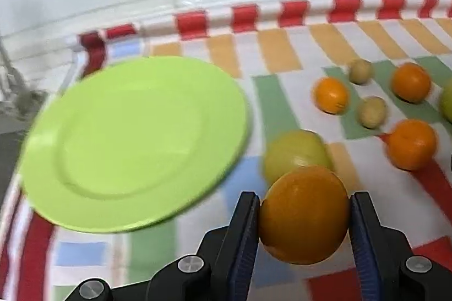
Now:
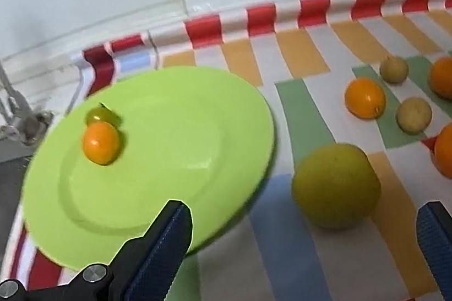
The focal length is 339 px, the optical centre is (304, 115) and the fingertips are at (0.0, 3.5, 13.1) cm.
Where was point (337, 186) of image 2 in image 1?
[295, 166]
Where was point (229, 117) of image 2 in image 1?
[208, 104]
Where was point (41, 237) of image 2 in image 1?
[36, 198]
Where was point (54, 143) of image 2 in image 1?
[49, 118]
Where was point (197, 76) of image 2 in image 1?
[182, 65]
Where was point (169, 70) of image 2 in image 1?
[157, 59]
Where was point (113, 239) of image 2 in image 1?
[101, 201]
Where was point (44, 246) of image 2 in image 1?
[39, 206]
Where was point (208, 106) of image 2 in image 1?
[191, 93]
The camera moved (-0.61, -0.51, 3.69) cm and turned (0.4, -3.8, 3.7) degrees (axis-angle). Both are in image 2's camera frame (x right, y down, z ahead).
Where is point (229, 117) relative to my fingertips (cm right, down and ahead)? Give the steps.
In image 1: (208, 104)
Lens distortion: small
With the camera's turn undone = (208, 104) rotated by (-0.4, 3.8, -3.7) degrees = (231, 112)
Shift in y = 112 − 117 = -5 px, too small to triangulate
Depth by eye ≈ 27.1 cm
Right of the camera = (x − centre x) × depth ÷ focal length = (229 − 304) × 27.1 ÷ 339 = -6.0 cm
Down from the camera = (y − centre y) × depth ÷ focal length = (117 − 115) × 27.1 ÷ 339 = 0.2 cm
Offset = (right, down, depth) − fingertips = (-6.0, 0.2, 27.1) − (0.0, 3.5, 13.1) = (-6.0, -3.3, 14.0) cm
Would closing now pinch that exact spot? no
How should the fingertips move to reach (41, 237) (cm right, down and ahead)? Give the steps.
In image 1: (36, 198)
Lens distortion: large, but it has little effect on this depth
With the camera's turn undone = (36, 198) rotated by (-0.4, 3.8, -3.7) degrees = (76, 212)
Shift in x = 76 − 41 = 35 px
Pixels from centre = 76 − 304 = -228 px
Depth = (focal length × move right − pixels from centre × move ahead) ÷ shift = (339 × (-0.61) − (-228) × 3.69) ÷ 35 = (-206.79 − (-841.32)) ÷ 35 = 634.53 ÷ 35 = 18.1 cm
Right of the camera ≈ -19.3 cm
Down from the camera ≈ 9.0 cm
Offset = (right, down, depth) − fingertips = (-19.3, 9.0, 18.1) − (0.0, 3.5, 13.1) = (-19.3, 5.5, 5.0) cm
Would closing now pinch that exact spot? no
